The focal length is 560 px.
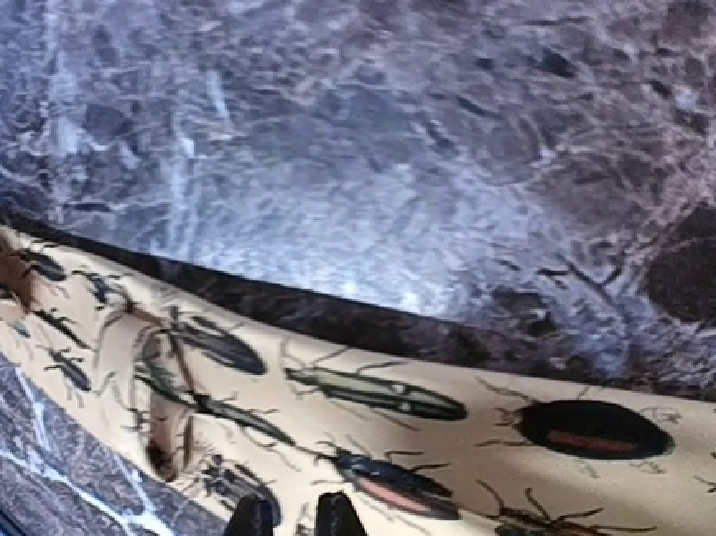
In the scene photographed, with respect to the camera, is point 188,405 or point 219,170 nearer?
point 219,170

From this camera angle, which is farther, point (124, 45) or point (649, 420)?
point (124, 45)

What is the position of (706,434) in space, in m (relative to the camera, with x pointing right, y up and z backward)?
(0.052, -0.025, -0.070)

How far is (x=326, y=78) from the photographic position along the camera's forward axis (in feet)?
0.28

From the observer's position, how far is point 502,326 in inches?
3.43

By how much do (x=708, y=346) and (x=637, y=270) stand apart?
0.02m

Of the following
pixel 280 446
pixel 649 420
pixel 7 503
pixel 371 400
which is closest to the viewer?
pixel 649 420

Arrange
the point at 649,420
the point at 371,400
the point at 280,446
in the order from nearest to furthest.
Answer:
1. the point at 649,420
2. the point at 371,400
3. the point at 280,446

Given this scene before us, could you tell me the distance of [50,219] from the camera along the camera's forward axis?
0.452 ft

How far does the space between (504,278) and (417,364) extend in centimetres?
1.9

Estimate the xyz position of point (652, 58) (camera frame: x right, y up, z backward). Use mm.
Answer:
(39, 26, -63)

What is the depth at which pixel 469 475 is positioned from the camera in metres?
0.10

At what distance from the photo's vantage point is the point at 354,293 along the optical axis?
0.323 feet

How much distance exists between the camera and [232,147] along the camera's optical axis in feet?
0.33

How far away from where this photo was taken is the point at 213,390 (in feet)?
0.40

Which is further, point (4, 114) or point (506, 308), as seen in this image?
point (4, 114)

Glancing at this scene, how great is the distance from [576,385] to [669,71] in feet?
0.15

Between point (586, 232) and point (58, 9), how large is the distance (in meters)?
0.12

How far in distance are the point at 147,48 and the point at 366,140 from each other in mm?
51

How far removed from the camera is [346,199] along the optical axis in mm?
92

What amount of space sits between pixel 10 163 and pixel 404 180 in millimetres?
121

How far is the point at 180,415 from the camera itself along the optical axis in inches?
4.97

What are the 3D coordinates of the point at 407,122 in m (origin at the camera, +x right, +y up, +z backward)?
(0.008, 0.022, -0.082)
